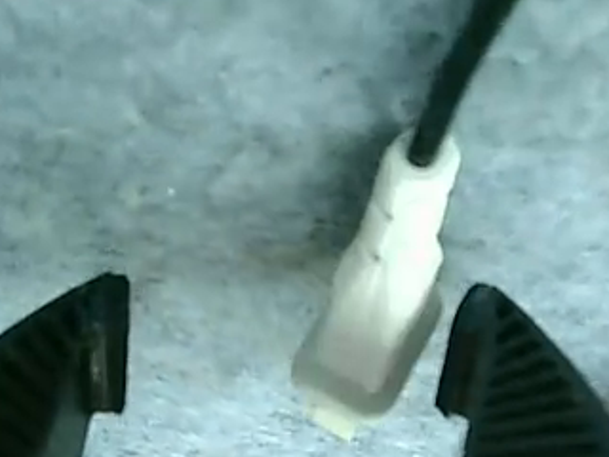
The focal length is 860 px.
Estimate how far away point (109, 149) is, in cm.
11.3
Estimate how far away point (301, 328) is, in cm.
15.0
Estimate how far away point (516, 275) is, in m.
0.128
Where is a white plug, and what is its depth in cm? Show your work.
Location: (353, 364)
Endpoints: (338, 262), (439, 307)
Size in pixels = √((439 − 338)² + (307 − 262)²) = 111 px
Real size ≈ 1.6 cm
Depth = focal length × real size ÷ size in pixels = 860 × 1.6 ÷ 111 = 12.4 cm
